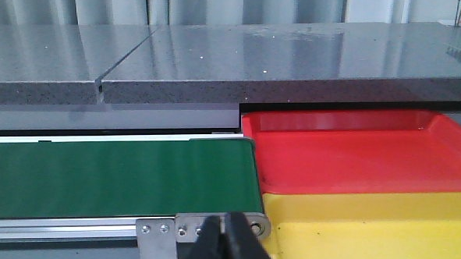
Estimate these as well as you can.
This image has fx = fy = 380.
What is the remaining forward travel for the fingers to reach the green conveyor belt? (Unit: m) Digits only. 0.246
quick check: the green conveyor belt left or right of the tool tip left
